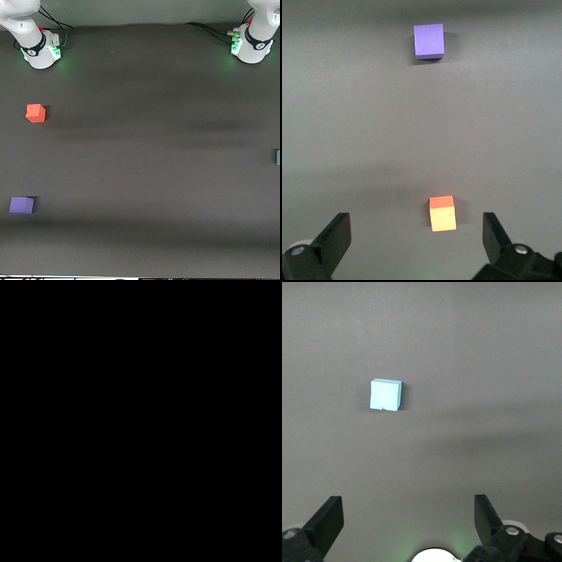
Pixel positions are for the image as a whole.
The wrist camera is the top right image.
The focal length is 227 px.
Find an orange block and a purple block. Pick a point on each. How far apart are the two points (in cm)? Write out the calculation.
Orange block: at (442, 213), depth ≈ 55.2 cm
Purple block: at (429, 41), depth ≈ 47.3 cm
Difference in the image plane ≈ 39.0 cm
Depth difference = 55.2 - 47.3 = 7.9 cm
Distance = √(difference in the image plane² + depth difference²) = √(39.0² + 7.9²) = 39.8 cm
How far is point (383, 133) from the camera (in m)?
0.574
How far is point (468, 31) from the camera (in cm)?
52.3
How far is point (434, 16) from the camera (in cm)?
51.8
